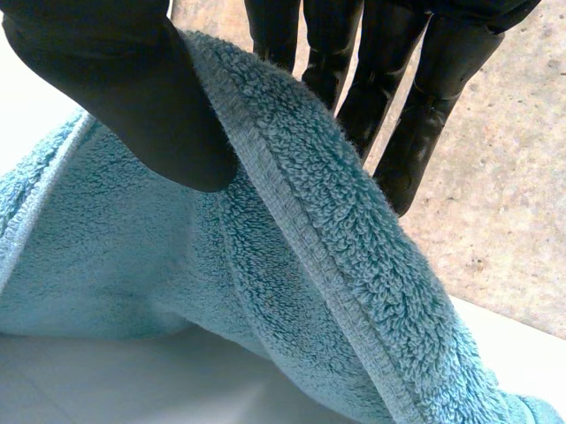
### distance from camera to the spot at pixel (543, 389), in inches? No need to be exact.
around 16 in

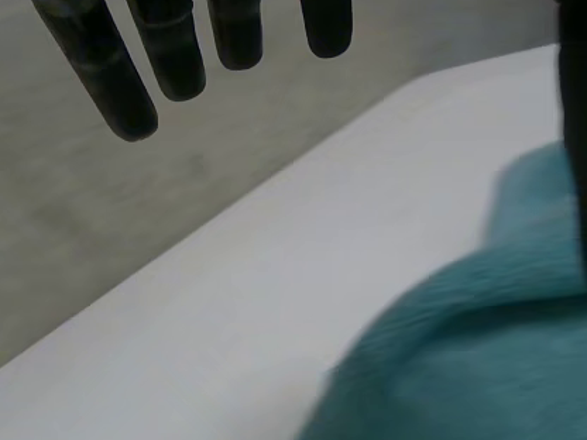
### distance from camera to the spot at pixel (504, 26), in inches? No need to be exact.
around 43 in

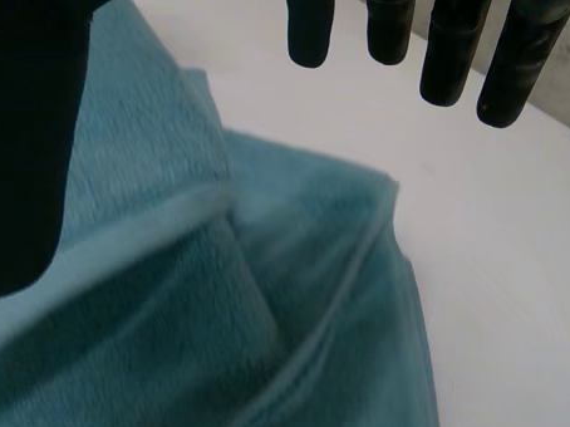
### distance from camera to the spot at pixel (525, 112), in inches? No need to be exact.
around 24 in

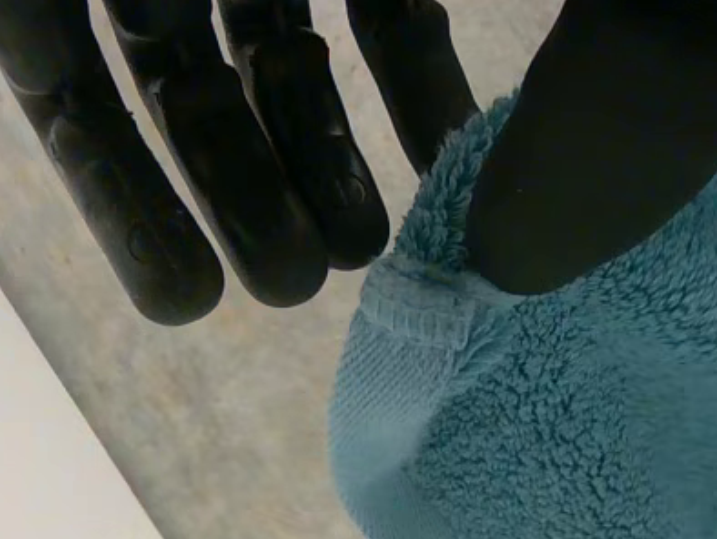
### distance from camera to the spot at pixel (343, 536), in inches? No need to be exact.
around 27 in

